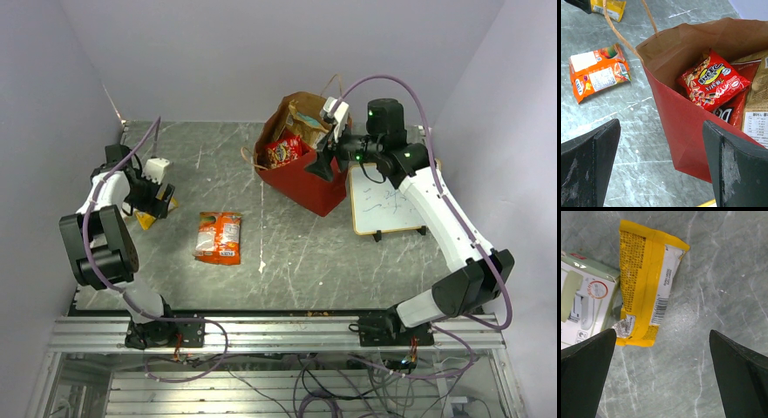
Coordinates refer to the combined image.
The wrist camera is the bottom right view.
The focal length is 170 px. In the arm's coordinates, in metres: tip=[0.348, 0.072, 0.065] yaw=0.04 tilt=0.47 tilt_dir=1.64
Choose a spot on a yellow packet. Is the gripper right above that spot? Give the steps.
Yellow packet: at (645, 281)
Spot straight below the gripper: (671, 310)
Offset right in the picture ≈ -0.023 m
Offset up in the picture ≈ 0.040 m
Picture right, in the arm's axes = (cos(yaw), sin(yaw)) = (cos(0.04), sin(0.04)) = (0.999, 0.040)
Picture up, in the arm's axes = (-sin(yaw), cos(yaw)) = (-0.040, 0.999)
Move = offset right · picture right + offset up · picture up = -0.023 · (0.999, 0.040) + 0.040 · (-0.040, 0.999) = (-0.025, 0.039) m
New position = tip + move = (0.348, 0.072) + (-0.025, 0.039) = (0.323, 0.111) m
Length of the move = √((-0.025)² + 0.039²) = 0.046 m
Lined up (within 0.02 m)? 0.046 ≥ 0.02, so no
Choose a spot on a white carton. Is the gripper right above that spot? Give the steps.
White carton: at (576, 301)
Spot straight below the gripper: (671, 310)
Offset right in the picture ≈ -0.086 m
Offset up in the picture ≈ 0.025 m
Picture right, in the arm's axes = (cos(yaw), sin(yaw)) = (cos(0.04), sin(0.04)) = (0.999, 0.040)
Picture up, in the arm's axes = (-sin(yaw), cos(yaw)) = (-0.040, 0.999)
Move = offset right · picture right + offset up · picture up = -0.086 · (0.999, 0.040) + 0.025 · (-0.040, 0.999) = (-0.087, 0.022) m
New position = tip + move = (0.348, 0.072) + (-0.087, 0.022) = (0.261, 0.094) m
Length of the move = √((-0.087)² + 0.022²) = 0.090 m
Lined up (within 0.02 m)? 0.090 ≥ 0.02, so no
